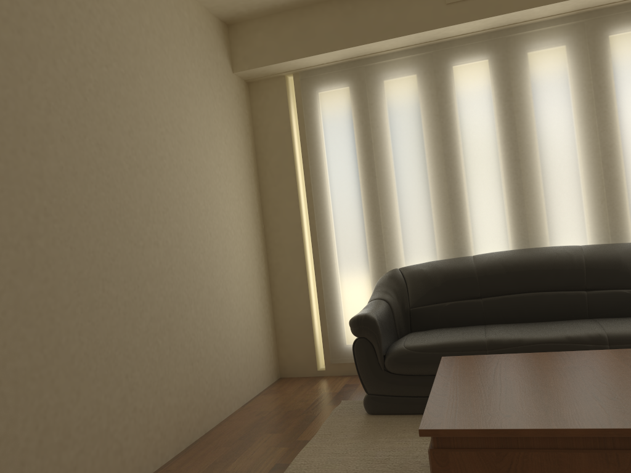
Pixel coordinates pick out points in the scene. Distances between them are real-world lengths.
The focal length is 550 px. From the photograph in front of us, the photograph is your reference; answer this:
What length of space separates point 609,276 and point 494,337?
97 centimetres

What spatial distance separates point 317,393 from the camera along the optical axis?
4.14 m

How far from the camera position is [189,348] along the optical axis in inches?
134

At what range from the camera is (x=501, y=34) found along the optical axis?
4.15 m

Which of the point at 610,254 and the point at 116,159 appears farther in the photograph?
the point at 610,254

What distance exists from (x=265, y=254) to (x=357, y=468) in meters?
2.38

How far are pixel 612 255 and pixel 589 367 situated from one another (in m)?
1.61

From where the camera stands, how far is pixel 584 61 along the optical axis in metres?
3.99

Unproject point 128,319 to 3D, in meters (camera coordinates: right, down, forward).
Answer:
(-0.98, 0.44, 2.88)

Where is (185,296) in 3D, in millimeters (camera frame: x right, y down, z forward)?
(-819, 377, 3433)

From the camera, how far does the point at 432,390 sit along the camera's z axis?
223 cm

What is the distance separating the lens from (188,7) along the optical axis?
3.89 meters

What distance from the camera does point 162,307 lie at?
10.5 ft

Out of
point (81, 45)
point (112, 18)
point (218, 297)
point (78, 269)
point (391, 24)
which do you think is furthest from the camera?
point (391, 24)

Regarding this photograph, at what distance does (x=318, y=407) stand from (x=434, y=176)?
1.97m

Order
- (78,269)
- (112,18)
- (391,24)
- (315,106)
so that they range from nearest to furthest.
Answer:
(78,269)
(112,18)
(391,24)
(315,106)

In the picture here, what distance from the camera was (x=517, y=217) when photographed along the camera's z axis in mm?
4146

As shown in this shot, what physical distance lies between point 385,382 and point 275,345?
1528 mm

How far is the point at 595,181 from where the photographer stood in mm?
3985

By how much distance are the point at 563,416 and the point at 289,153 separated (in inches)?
132

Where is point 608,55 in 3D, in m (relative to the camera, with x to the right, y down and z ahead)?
(2.11, -1.31, 3.94)

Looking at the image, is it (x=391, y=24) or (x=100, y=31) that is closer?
(x=100, y=31)

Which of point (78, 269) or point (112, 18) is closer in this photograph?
point (78, 269)
